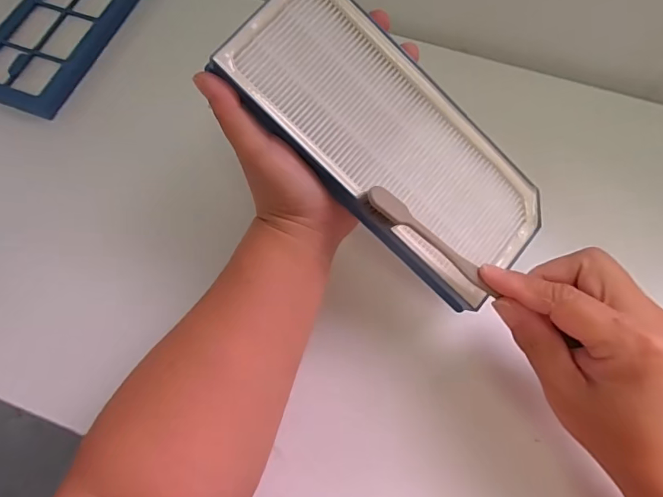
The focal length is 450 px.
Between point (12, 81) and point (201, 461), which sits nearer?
point (201, 461)

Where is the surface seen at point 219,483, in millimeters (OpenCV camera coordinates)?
(-57, 118, 226)

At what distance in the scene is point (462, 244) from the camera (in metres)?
0.268

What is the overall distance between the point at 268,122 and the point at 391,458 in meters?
0.218

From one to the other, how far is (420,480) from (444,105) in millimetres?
227

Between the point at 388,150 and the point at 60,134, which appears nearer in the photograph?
the point at 388,150

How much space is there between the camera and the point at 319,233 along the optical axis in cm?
25.7

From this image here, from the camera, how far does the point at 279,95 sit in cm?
23.8

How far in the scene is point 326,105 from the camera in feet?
0.816

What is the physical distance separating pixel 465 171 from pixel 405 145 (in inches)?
1.56

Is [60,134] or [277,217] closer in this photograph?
[277,217]

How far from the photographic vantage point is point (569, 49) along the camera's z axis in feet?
1.297

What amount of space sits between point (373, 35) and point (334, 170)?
83mm

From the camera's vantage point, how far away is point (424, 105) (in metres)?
0.263

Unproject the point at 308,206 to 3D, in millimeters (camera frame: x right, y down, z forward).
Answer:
(-13, -24, 248)

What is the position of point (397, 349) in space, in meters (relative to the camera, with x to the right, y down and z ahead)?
(0.044, 0.068, 0.310)

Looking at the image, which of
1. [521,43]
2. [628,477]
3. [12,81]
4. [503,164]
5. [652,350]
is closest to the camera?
[652,350]

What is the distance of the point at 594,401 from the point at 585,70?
30.5cm

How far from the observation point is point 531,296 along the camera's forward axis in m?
0.234

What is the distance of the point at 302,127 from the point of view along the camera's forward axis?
24.2 centimetres

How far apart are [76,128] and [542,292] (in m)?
0.383

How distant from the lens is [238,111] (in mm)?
233

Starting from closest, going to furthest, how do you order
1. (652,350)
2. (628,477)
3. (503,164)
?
1. (652,350)
2. (628,477)
3. (503,164)
